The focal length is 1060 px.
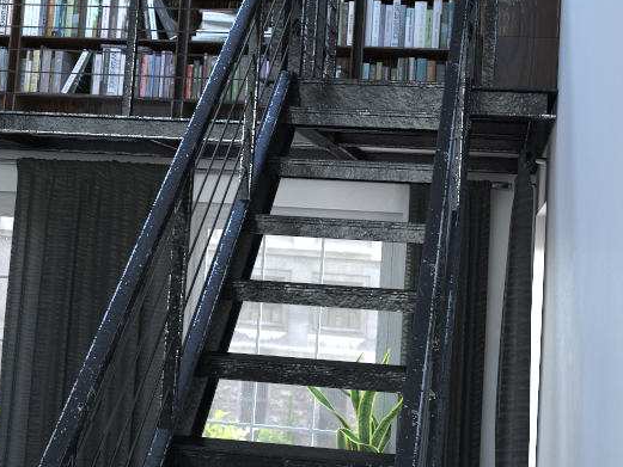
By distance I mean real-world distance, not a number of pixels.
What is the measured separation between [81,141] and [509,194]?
7.45ft

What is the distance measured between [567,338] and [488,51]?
1.27 m

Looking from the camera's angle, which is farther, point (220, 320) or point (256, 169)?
point (256, 169)

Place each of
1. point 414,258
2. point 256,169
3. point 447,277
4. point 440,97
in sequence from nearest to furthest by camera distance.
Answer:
point 447,277, point 256,169, point 440,97, point 414,258

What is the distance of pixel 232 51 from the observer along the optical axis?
103 inches

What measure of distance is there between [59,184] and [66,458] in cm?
402

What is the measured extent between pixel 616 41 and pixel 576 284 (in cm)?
70

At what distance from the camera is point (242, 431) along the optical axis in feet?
18.6

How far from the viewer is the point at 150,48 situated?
17.8 ft

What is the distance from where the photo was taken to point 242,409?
5668 millimetres

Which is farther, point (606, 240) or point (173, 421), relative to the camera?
point (173, 421)

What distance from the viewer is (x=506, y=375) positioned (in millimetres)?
3703

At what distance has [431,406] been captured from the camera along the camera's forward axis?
222 centimetres

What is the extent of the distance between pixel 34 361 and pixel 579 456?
4184 mm

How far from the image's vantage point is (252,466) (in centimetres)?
231

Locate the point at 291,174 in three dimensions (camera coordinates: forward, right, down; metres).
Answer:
(3.06, -0.06, -0.17)

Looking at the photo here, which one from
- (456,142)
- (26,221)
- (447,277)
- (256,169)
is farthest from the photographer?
(26,221)

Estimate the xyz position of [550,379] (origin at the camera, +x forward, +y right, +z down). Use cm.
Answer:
(295, 66, 40)

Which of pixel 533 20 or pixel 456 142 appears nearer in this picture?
pixel 456 142

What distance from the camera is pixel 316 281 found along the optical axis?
5.62 metres

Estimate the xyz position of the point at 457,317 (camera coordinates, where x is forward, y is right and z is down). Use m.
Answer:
(5.26, 0.72, 0.41)

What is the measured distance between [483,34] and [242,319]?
277 cm

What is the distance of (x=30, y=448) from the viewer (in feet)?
18.3
